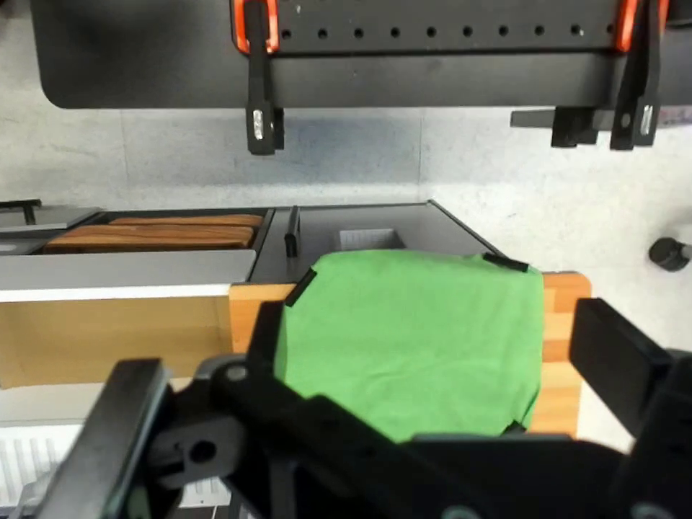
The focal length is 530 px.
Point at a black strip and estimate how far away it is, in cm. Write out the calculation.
Pixel: (491, 258)
Edge pixels: (482, 256), (528, 268)
Span in the image = sqrt((528 - 482)^2 + (268 - 256)^2) = 48 px
True span: about 5.0 cm
Depth = focal length * true span / span in the image = 530 * 5.0 / 48 = 55.2 cm
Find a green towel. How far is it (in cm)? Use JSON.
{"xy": [411, 330], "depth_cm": 56.7}
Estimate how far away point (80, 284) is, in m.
0.597
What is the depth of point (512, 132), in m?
1.072
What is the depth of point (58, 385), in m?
0.710
